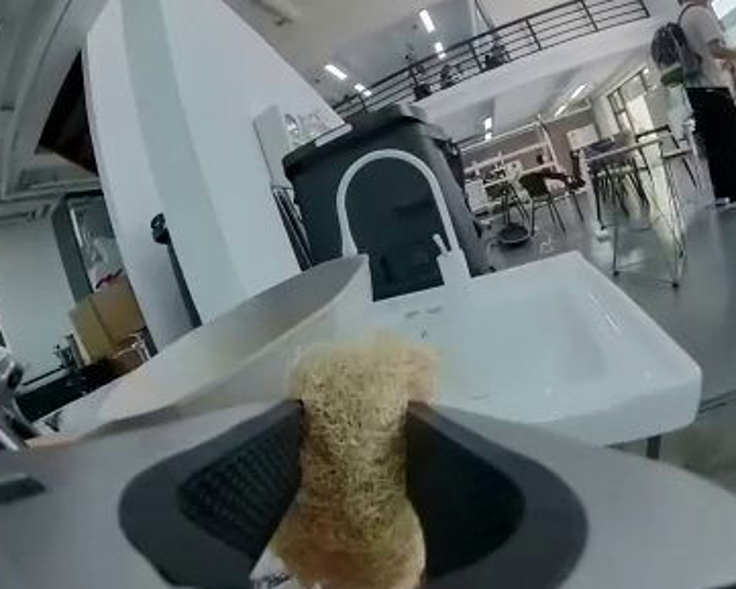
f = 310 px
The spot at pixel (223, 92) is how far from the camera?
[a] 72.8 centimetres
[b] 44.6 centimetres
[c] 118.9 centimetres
a
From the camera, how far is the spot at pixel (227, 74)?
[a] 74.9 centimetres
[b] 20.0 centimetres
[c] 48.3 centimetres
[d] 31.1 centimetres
a
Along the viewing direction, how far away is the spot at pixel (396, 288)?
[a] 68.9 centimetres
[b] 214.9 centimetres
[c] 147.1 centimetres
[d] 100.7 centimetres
d
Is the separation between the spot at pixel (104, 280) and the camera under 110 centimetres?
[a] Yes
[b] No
b
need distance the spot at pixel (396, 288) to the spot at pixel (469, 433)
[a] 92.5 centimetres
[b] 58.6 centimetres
a
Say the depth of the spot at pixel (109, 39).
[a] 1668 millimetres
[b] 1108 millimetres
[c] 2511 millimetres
b
